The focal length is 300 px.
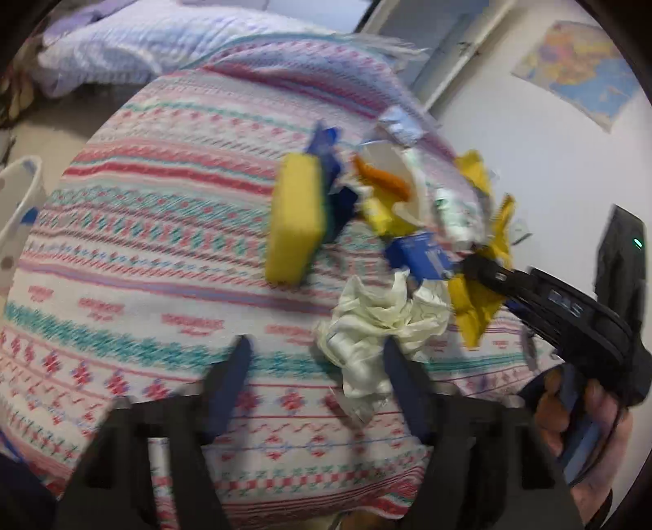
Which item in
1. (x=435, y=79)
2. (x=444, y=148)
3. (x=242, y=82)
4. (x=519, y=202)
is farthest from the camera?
(x=435, y=79)

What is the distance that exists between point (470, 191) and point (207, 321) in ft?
1.897

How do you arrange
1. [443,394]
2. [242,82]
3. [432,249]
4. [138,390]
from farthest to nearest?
[242,82]
[432,249]
[138,390]
[443,394]

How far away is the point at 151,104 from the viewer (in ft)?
0.799

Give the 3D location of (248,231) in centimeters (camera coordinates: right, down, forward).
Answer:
(-5.7, -3.7, 20.8)

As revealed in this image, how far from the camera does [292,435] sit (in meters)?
0.147

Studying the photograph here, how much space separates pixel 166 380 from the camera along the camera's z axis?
131 millimetres

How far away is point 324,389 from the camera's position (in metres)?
0.172

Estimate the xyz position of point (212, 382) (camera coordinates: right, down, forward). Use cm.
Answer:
(-3.4, 3.5, 7.4)

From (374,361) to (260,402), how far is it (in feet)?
0.267

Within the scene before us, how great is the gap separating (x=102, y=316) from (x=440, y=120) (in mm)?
2143

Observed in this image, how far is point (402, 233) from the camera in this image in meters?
0.268

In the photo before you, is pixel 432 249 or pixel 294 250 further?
pixel 432 249

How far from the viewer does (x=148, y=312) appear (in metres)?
0.145

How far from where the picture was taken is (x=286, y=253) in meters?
0.159

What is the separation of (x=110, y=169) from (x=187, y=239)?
0.417 ft

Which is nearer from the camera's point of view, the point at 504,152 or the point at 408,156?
the point at 408,156

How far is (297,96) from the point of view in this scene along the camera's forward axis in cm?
37.4

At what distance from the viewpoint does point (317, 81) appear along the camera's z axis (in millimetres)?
390

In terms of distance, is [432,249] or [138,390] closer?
[138,390]

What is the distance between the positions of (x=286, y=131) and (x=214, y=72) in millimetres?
244

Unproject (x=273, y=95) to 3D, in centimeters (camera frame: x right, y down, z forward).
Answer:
(-7.2, -30.0, 34.6)

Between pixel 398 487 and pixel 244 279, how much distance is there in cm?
21.2
